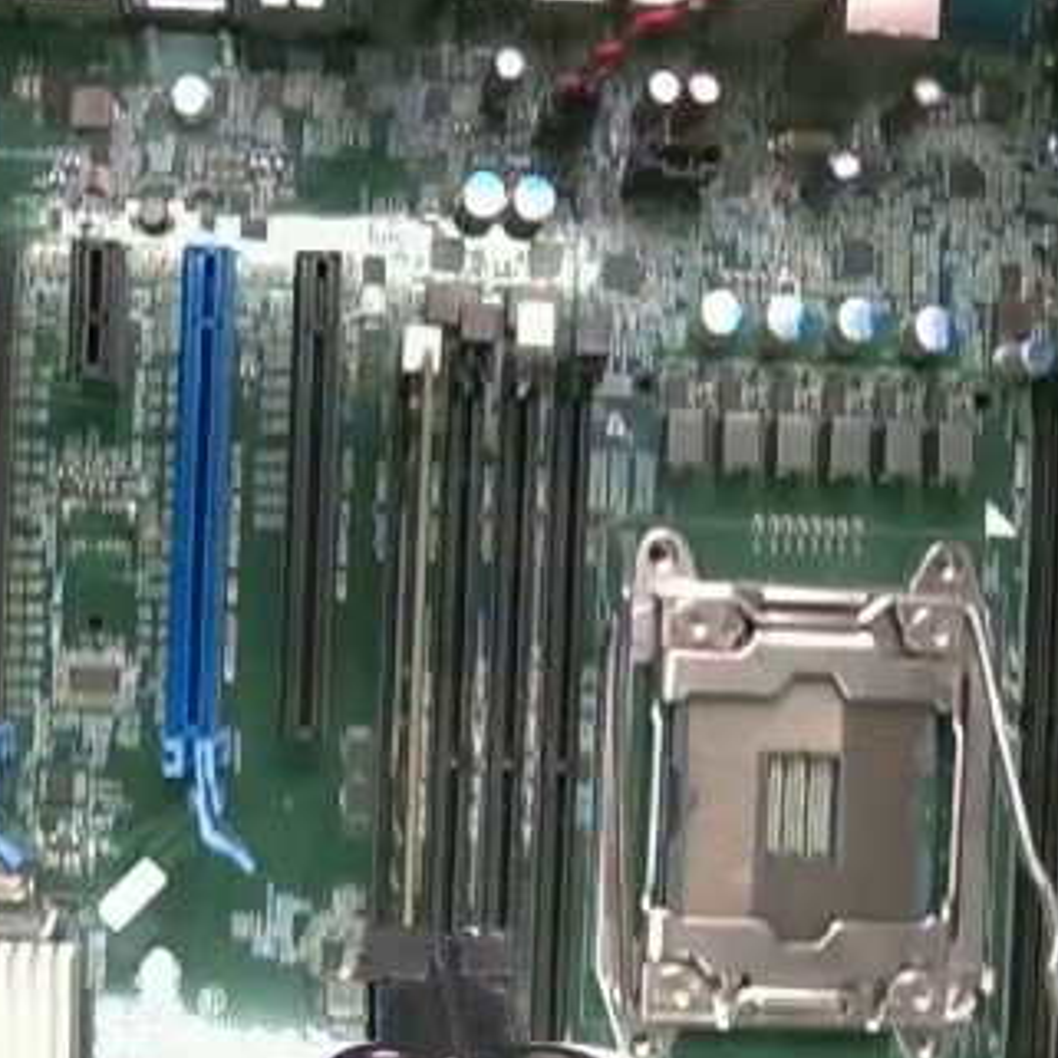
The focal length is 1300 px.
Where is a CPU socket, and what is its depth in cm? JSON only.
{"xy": [792, 733], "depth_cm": 24.8}
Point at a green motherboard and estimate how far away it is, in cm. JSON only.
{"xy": [47, 173], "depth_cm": 24.5}
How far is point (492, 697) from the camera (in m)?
0.246
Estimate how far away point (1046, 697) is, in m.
0.248
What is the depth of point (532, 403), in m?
0.244
